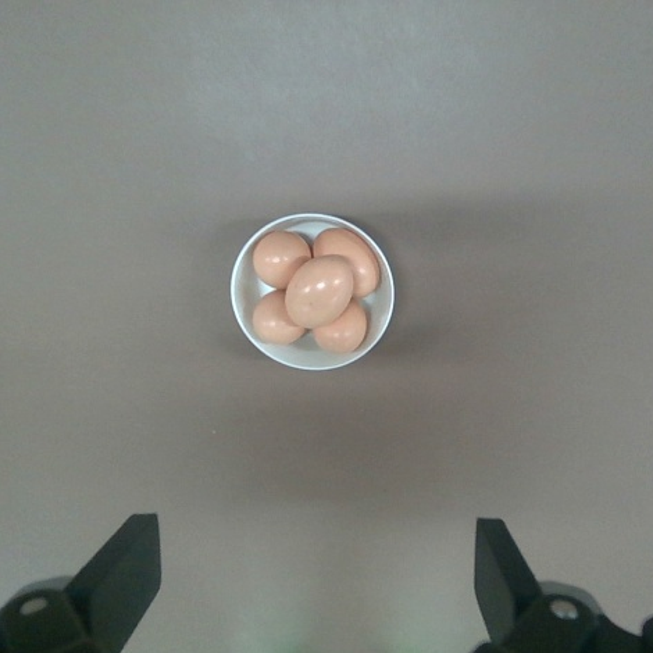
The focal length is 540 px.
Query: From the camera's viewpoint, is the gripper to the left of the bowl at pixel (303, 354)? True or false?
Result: false
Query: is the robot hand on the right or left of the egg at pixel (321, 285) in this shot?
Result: right
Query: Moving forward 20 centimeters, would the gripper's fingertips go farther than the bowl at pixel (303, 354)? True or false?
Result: false
